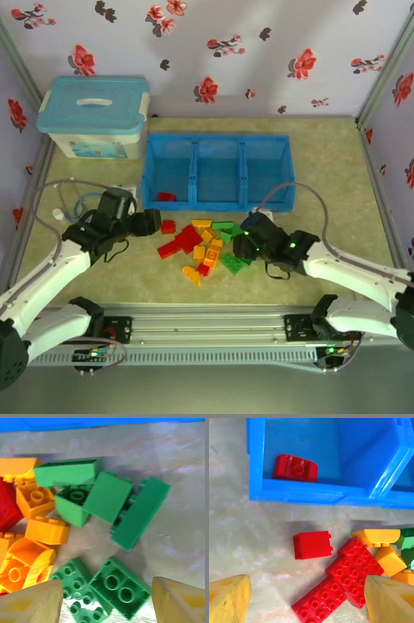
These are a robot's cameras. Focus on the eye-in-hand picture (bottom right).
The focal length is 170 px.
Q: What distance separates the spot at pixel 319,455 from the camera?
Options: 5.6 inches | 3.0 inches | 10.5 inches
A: 10.5 inches
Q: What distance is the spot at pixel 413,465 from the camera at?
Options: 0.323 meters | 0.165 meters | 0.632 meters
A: 0.323 meters
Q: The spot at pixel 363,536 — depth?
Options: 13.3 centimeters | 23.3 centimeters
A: 23.3 centimeters
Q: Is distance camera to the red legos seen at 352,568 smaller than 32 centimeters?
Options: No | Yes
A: Yes
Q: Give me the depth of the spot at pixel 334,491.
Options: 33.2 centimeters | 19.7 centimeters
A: 19.7 centimeters
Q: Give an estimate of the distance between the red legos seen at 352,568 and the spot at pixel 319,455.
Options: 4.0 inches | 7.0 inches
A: 7.0 inches
